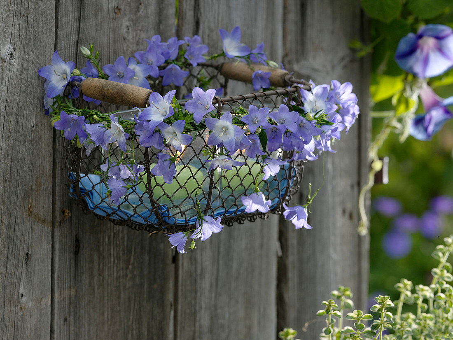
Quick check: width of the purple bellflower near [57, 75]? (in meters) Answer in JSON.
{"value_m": 0.032}
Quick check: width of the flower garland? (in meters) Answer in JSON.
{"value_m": 0.277}
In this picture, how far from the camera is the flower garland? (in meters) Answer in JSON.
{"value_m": 0.517}
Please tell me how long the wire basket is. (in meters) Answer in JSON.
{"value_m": 0.238}
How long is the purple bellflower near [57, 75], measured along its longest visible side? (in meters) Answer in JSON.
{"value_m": 0.046}
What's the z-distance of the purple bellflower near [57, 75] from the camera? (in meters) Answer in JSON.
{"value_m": 0.604}
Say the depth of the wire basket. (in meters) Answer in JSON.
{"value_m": 0.548}
